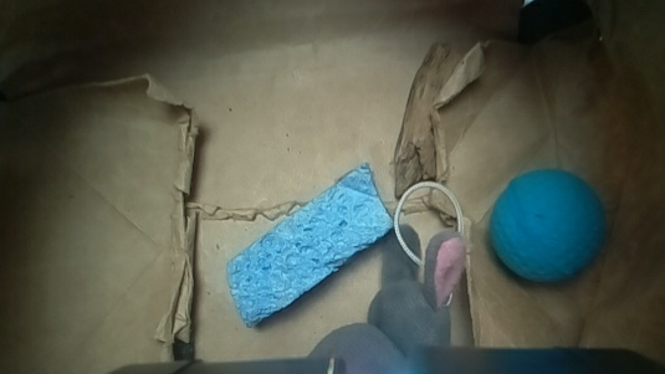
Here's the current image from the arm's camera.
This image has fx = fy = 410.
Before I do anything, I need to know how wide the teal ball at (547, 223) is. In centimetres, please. Roughly 4.0 centimetres.
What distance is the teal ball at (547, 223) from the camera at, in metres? Roughly 0.140 metres.
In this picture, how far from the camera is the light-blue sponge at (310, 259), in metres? Roughly 0.153 metres.
